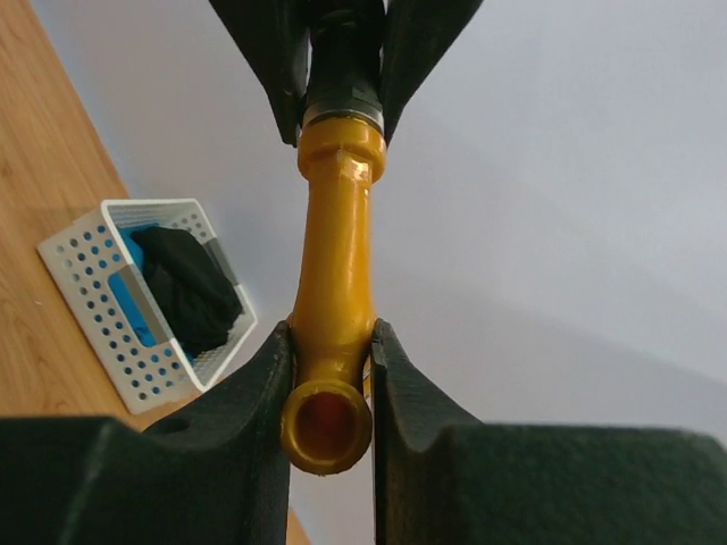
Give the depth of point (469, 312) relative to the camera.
Looks like 763 mm.
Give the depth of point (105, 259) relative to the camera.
Looks like 452 mm.
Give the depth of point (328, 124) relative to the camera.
Looks like 142 mm.
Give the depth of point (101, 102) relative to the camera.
Looks like 706 mm.
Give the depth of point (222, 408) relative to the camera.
Looks like 82 mm.
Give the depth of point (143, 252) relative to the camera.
Looks like 589 mm.
